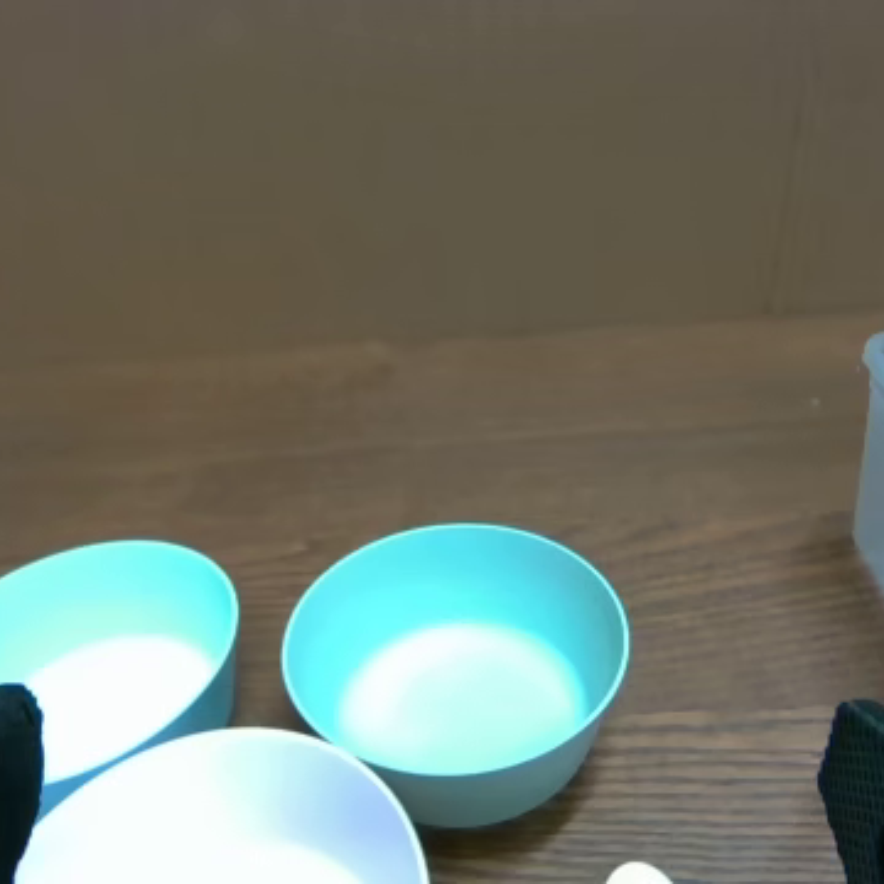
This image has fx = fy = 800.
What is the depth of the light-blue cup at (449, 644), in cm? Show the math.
Real size: about 11.7 cm
Endpoints: (352, 556), (581, 764)
Apparent size = sqrt((581 - 352)^2 + (764 - 556)^2) = 309 px
Depth = focal length * real size / apparent size = 800 * 11.7 / 309 = 30.3 cm
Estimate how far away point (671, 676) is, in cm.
31.2
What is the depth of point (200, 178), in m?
0.55
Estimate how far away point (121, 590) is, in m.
0.34
